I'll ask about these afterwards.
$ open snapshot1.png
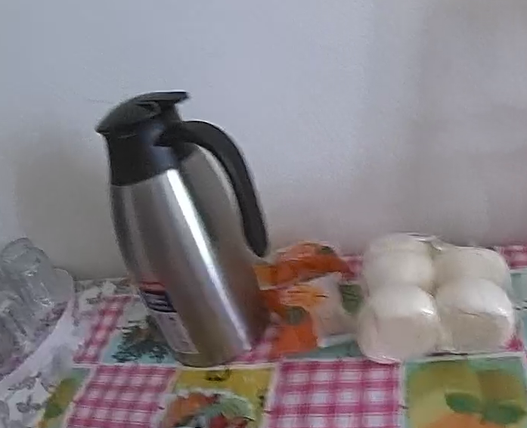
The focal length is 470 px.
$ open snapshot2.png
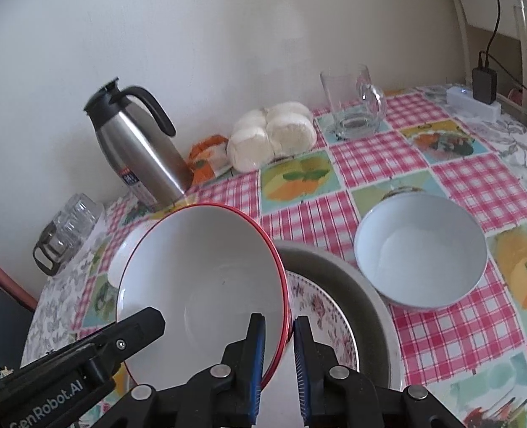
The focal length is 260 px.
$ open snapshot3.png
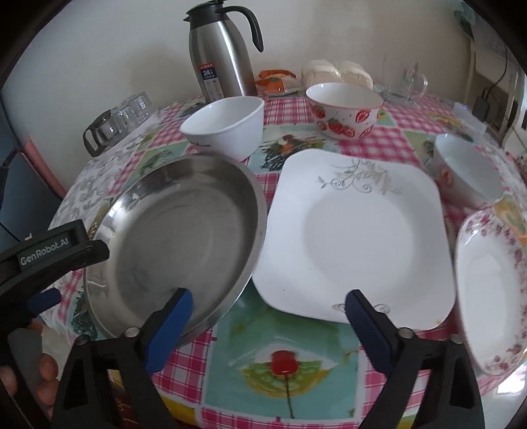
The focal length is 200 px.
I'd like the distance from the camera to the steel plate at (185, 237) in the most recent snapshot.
~20.9cm
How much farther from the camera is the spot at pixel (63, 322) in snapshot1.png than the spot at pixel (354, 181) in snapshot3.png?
42.4cm
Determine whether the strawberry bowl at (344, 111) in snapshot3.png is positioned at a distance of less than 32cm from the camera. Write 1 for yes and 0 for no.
1
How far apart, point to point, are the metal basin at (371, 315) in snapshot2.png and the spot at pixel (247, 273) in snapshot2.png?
~8.6cm
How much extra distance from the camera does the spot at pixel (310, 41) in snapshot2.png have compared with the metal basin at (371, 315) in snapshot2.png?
~31.9cm
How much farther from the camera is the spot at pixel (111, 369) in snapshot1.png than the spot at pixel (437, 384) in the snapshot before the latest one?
38.7cm
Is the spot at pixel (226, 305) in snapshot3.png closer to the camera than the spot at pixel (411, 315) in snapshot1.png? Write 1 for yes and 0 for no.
1
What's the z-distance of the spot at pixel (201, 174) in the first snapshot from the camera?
~43.1cm
